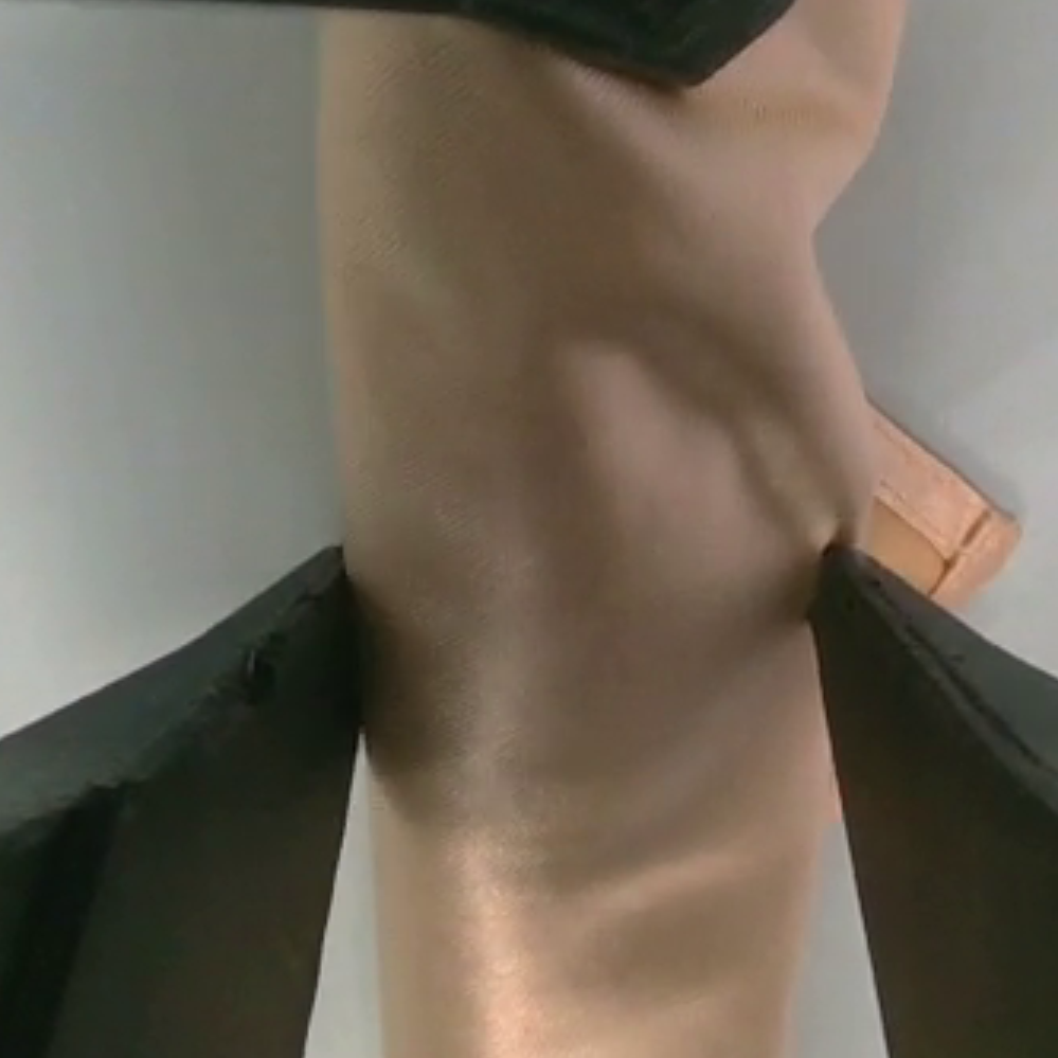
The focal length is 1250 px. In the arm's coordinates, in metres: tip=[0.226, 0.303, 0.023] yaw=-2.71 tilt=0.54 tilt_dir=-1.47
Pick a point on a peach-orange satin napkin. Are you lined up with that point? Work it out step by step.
Peach-orange satin napkin: pixel (611, 440)
Going straight down, the gripper lands at: (592, 565)
Gap right in the image ~ -0.001 m
Gap up in the image ~ 0.025 m
Image right, in the arm's axes = (cos(yaw), sin(yaw)) = (cos(-2.71), sin(-2.71)) = (-0.908, -0.418)
Image up, in the arm's axes = (-sin(yaw), cos(yaw)) = (0.418, -0.908)
Move = gap right * image right + gap up * image up = -0.001 * (-0.908, -0.418) + 0.025 * (0.418, -0.908) = (0.011, -0.022) m
Goal = tip + move = (0.226, 0.303) + (0.011, -0.022) = (0.237, 0.281) m
Distance to move = sqrt(0.011**2 + (-0.022)**2) = 0.025 m
Lined up (within 0.02 m)? 0.025 >= 0.02, so no
